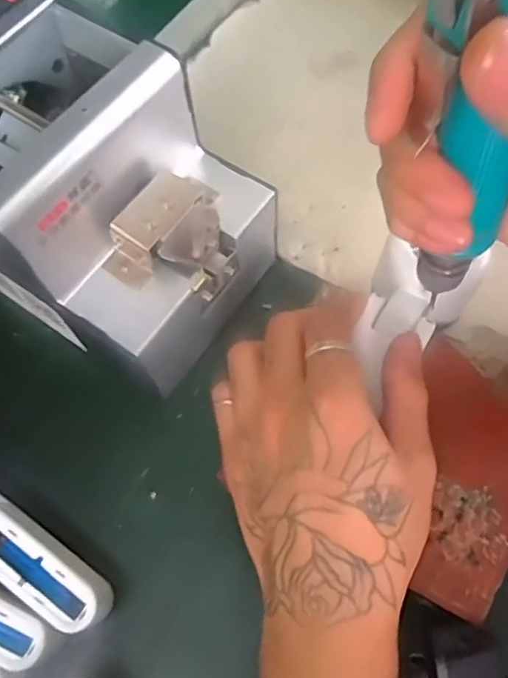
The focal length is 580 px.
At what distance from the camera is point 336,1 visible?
48.7cm

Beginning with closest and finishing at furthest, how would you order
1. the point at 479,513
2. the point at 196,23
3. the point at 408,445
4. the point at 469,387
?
1. the point at 408,445
2. the point at 479,513
3. the point at 469,387
4. the point at 196,23

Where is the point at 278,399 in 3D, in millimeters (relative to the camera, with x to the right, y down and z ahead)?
(11, 26, 260)

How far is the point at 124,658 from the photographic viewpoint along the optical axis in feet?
0.987

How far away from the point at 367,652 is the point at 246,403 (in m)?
0.113

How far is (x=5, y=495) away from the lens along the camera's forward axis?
1.115ft

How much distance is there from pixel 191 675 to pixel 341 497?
0.143 metres

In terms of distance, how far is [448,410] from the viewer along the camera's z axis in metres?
0.330

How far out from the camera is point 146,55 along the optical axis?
27.5cm

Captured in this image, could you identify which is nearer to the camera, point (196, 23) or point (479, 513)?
point (479, 513)

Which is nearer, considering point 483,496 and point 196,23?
point 483,496

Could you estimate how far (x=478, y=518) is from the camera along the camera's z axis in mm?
287

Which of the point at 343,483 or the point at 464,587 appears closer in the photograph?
the point at 343,483

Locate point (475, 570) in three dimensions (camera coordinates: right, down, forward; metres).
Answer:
(0.106, 0.109, 0.279)

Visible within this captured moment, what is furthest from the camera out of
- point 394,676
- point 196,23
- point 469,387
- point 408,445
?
point 196,23

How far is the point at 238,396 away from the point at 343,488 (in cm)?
7.6

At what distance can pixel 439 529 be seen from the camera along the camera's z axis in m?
0.286

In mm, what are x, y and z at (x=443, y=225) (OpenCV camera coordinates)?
(68, -41, 203)

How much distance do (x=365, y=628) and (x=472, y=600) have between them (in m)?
0.074

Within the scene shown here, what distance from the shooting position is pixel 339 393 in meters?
0.246

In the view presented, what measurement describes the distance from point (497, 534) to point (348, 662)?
0.340ft

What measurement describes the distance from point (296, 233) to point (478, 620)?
254 millimetres

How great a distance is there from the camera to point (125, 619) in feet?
1.015
